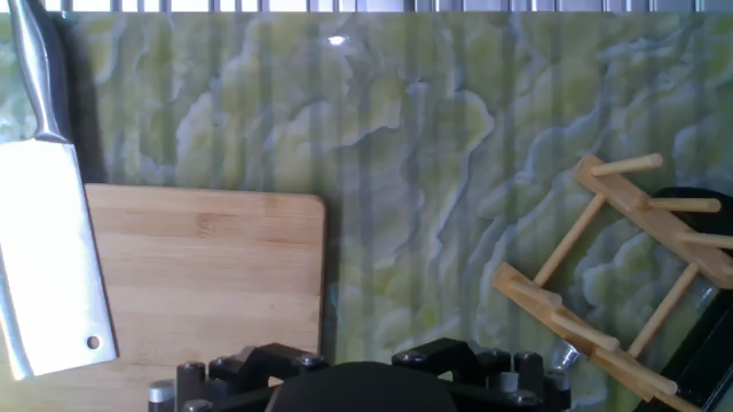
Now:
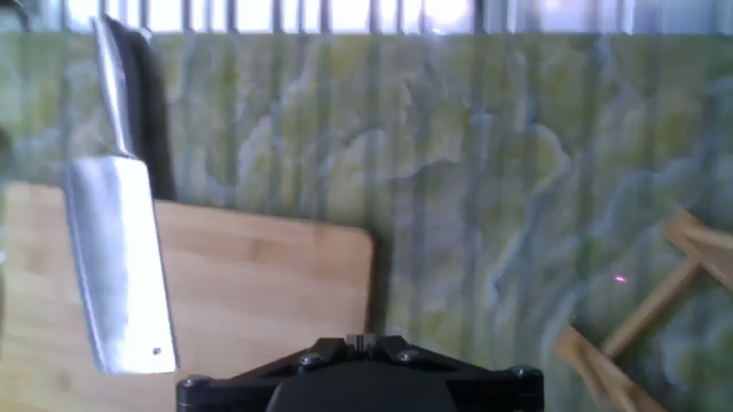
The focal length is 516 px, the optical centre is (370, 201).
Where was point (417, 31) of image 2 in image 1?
[352, 10]
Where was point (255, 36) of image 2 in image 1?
[190, 14]
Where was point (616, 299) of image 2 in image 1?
[540, 237]
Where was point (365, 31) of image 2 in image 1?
[303, 10]
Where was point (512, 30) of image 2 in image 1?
[437, 9]
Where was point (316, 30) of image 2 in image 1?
[254, 8]
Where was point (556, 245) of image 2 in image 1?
[488, 195]
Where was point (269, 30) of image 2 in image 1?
[206, 9]
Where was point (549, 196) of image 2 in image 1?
[479, 153]
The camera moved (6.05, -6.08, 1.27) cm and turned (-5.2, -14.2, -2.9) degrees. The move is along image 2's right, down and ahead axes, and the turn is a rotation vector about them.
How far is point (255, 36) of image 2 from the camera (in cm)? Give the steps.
In image 1: (190, 14)
Lens distortion: small
Corrected for the turn = (190, 14) rotated by (5.2, 14.2, 2.9) degrees = (331, -35)
Shift in x = 331 − 255 = 76 px
Pixels from centre = 331 − 370 = -39 px
Depth = (focal length × move right − pixels from centre × move ahead) / shift = (516 × 6.05 − (-39) × 1.27) / 76 = (3121.8 − (-49.53)) / 76 = 3171.33 / 76 = 41.7 cm
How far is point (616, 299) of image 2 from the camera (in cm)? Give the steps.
In image 1: (540, 237)
Lens distortion: small
Corrected for the turn = (540, 237) rotated by (5.2, 14.2, 2.9) degrees = (696, 205)
Shift in y = 205 − 299 = -94 px
Pixels from centre = 205 − 201 = 4 px
Depth = (focal length × move down − pixels from centre × move ahead) / shift = (516 × (-6.08) − 4 × 1.27) / (-94) = (-3137.28 − 5.08) / (-94) = -3142.36 / (-94) = 33.4 cm
